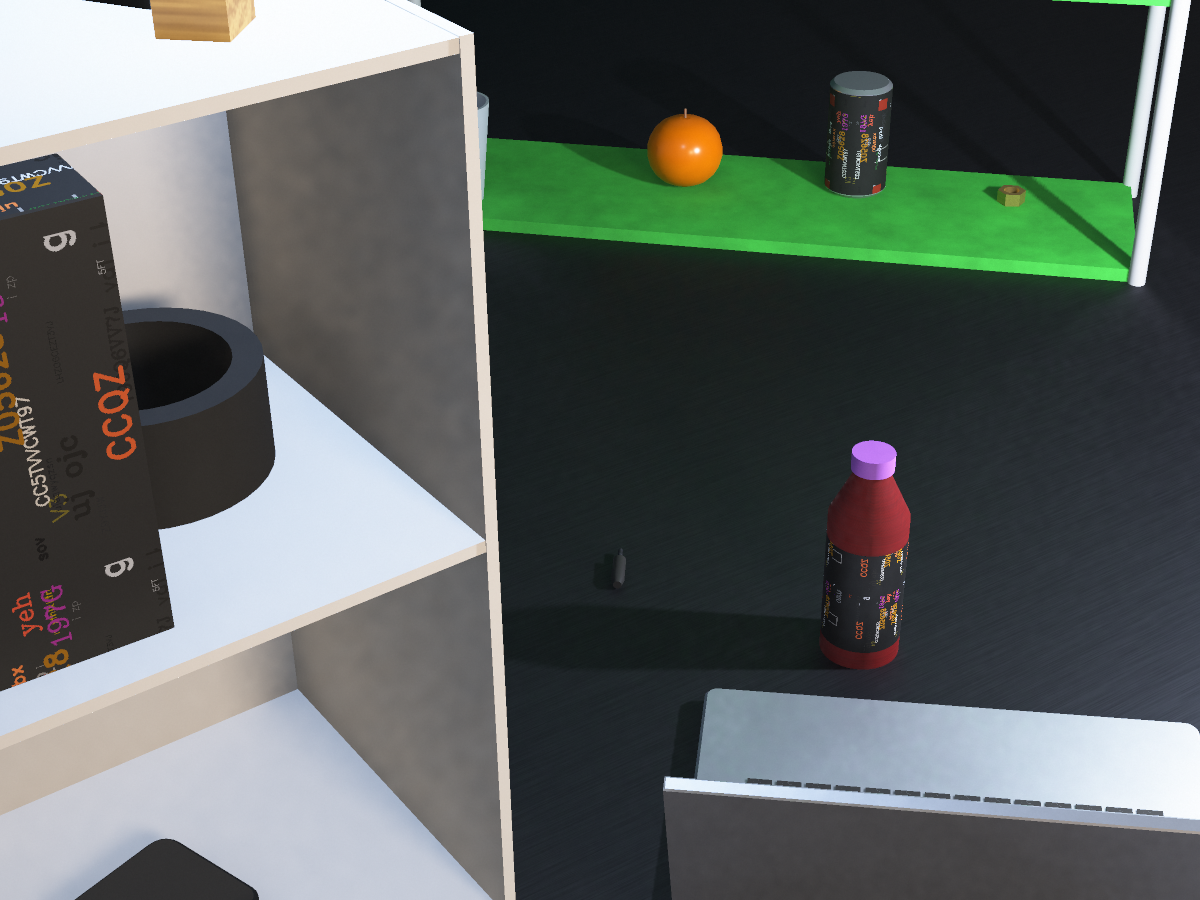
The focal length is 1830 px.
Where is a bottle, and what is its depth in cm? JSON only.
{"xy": [865, 562], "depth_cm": 125.8}
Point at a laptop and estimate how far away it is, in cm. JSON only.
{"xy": [928, 833], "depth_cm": 92.3}
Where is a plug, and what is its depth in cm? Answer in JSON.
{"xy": [618, 569], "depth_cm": 139.7}
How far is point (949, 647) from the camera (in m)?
1.327
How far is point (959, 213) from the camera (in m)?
1.936
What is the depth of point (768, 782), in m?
1.187
